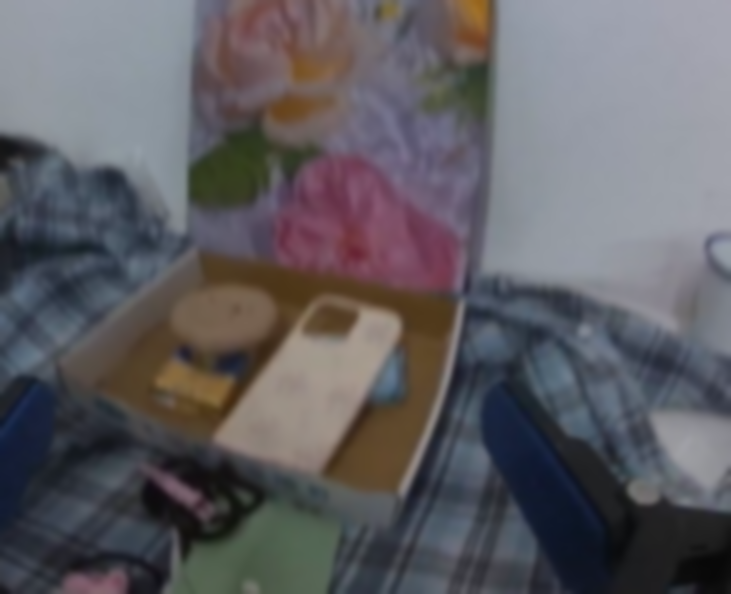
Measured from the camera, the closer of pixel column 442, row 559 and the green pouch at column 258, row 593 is the green pouch at column 258, row 593.
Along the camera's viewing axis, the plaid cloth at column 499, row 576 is 23.7 cm out.
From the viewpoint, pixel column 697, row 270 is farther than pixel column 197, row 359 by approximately 9.9 cm.
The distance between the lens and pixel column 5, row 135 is 55.8 cm.
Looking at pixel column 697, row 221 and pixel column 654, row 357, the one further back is pixel column 697, row 221.
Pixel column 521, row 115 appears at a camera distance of 43.1 cm.
